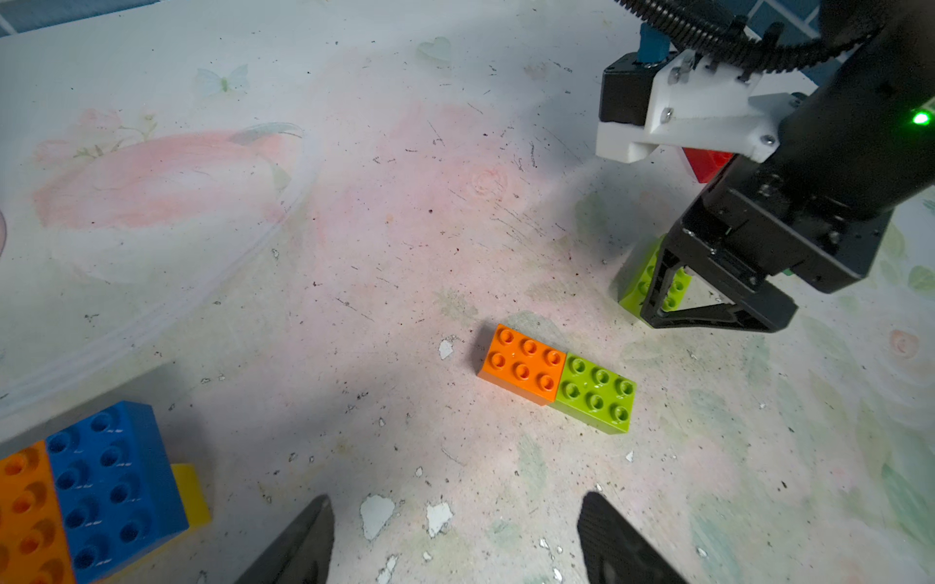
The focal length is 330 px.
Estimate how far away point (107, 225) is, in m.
0.225
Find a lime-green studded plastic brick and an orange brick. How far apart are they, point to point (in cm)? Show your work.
Lime-green studded plastic brick: pixel (595, 394), depth ~ 19.9 cm
Orange brick: pixel (524, 366), depth ~ 20.0 cm
Gap in the image plane ~ 4.6 cm
Depth gap = 20.0 - 19.9 = 0.1 cm
Total distance = sqrt(gap in the image plane**2 + depth gap**2) = sqrt(4.6**2 + 0.1**2) = 4.6 cm
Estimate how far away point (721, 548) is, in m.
0.199
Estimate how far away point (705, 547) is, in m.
0.198
